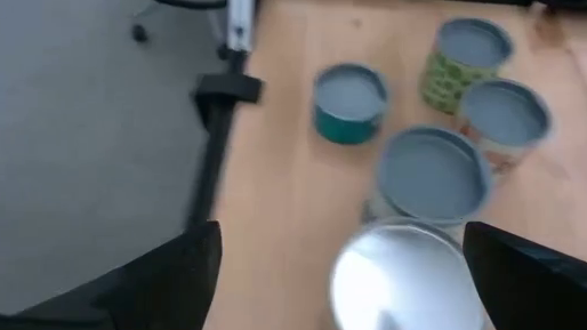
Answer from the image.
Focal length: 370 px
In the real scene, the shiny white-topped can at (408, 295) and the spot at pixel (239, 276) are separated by 5.2 in, point to point.
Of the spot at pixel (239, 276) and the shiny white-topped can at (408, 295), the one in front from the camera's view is the shiny white-topped can at (408, 295).
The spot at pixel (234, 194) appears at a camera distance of 11.4 in.
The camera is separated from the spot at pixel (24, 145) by 52.6 in.
